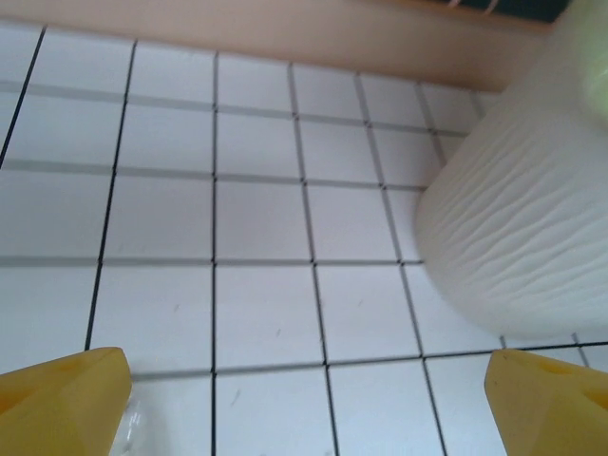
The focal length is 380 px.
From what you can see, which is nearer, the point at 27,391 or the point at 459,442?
the point at 27,391

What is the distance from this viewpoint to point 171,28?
46.4 centimetres

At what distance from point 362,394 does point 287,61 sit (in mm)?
432

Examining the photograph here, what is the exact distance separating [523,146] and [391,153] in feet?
0.735

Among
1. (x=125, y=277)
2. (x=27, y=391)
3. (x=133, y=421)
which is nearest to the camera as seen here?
(x=27, y=391)

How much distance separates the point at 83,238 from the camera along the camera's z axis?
0.339 metres

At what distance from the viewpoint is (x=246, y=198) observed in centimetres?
40.2

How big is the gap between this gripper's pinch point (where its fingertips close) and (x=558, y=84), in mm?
254

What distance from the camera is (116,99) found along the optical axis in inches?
16.53

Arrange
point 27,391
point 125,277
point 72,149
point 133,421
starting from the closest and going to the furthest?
point 27,391
point 133,421
point 125,277
point 72,149

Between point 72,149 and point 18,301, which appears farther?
point 72,149

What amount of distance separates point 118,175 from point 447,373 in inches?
15.05

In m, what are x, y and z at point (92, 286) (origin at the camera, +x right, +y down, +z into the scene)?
(-0.181, 0.049, 0.322)

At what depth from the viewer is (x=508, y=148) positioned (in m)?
0.286

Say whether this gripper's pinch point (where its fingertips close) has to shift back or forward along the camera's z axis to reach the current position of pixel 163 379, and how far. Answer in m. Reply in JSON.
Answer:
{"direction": "forward", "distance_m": 0.208}

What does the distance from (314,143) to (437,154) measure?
0.174m

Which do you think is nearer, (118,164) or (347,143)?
(118,164)

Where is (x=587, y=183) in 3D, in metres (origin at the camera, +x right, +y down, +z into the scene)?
(0.178, -0.029, 0.232)

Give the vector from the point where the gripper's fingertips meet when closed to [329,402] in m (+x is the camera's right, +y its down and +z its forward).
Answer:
(0.022, 0.116, 0.233)

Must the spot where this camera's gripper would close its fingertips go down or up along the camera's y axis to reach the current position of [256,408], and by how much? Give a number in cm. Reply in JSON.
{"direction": "down", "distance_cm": 11.3}

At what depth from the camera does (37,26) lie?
0.441 meters

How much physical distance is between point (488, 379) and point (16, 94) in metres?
0.492

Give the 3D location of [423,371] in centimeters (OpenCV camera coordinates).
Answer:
(11.6, 13.6, 35.9)

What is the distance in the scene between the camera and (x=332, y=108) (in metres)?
0.499

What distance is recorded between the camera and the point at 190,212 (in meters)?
0.378

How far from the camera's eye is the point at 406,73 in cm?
56.9

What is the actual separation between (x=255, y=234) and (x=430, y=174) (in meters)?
0.250
